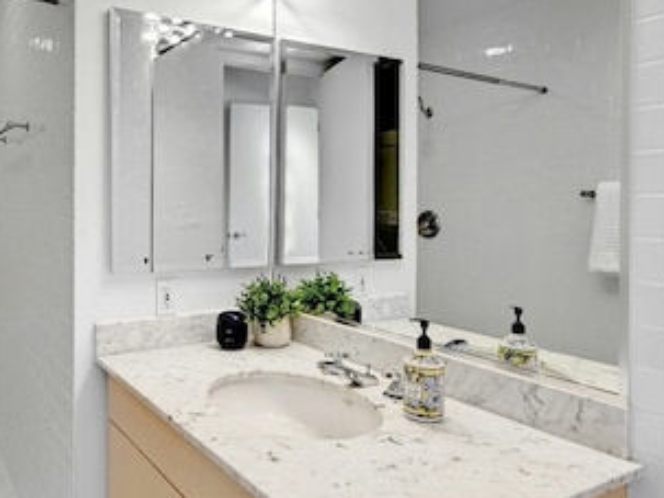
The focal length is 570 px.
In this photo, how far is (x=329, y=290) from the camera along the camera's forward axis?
6.16 feet

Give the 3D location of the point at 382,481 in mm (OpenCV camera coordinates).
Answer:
(69, 384, 1025)

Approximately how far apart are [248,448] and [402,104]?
1035 mm

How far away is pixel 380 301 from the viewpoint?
1.75 metres

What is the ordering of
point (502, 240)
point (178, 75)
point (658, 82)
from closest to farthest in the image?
point (658, 82) → point (502, 240) → point (178, 75)

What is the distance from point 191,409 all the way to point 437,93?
3.28 ft

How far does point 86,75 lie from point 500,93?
3.64ft

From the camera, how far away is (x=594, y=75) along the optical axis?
4.11 ft

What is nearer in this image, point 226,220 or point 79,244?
point 79,244

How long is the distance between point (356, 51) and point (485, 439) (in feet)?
3.75

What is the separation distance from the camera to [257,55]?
1.90m

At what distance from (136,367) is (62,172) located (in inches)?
25.7

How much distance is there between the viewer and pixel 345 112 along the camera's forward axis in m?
1.85

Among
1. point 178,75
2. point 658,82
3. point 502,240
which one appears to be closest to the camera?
point 658,82

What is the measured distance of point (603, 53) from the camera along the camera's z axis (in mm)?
1231

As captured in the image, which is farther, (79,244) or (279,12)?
(279,12)

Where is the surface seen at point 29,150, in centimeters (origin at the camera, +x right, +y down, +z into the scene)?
(-119, -39, 203)

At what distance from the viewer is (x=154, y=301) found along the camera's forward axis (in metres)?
1.74

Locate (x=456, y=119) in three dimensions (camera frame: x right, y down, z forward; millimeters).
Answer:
(292, -328, 1524)

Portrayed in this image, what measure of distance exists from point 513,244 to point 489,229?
70mm

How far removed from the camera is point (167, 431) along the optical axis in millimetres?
1289

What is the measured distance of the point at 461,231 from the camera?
153 cm

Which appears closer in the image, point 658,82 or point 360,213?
point 658,82
